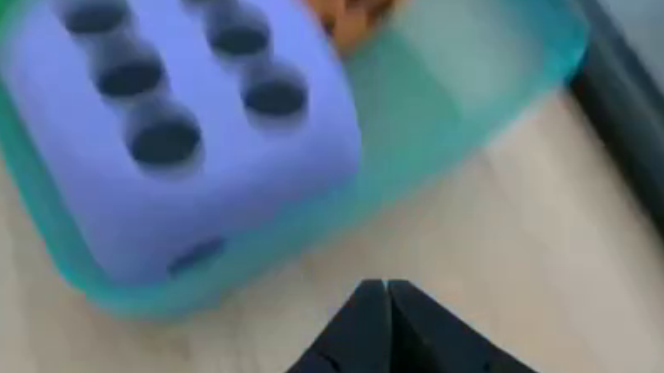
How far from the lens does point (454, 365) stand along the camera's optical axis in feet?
0.225

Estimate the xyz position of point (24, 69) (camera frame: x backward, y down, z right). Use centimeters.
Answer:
(-13.8, -2.9, -7.7)

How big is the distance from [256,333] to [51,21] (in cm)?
12.0

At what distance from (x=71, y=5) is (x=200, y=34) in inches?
1.33

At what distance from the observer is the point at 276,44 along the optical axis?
0.164 meters

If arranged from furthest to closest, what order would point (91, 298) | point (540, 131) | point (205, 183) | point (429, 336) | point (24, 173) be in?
point (540, 131), point (24, 173), point (91, 298), point (205, 183), point (429, 336)

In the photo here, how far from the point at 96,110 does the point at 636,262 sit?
0.231 m

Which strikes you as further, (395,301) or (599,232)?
(599,232)

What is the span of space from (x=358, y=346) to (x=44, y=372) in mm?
149

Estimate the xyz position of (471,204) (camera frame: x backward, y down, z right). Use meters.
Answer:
(-0.242, 0.008, 0.062)

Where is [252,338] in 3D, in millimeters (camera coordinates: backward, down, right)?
(-197, 55, -29)

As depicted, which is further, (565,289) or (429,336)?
(565,289)

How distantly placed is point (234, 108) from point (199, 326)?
0.088m

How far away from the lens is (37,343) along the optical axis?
18.2cm

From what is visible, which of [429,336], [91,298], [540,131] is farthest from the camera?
[540,131]

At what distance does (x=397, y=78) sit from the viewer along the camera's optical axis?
26.1 cm

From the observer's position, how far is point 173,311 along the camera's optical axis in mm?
196

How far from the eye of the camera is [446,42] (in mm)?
280

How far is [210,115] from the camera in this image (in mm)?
145

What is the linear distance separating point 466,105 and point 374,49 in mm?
51

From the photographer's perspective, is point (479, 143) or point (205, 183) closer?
point (205, 183)

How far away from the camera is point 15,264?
192mm

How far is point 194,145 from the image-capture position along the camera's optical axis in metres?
0.143
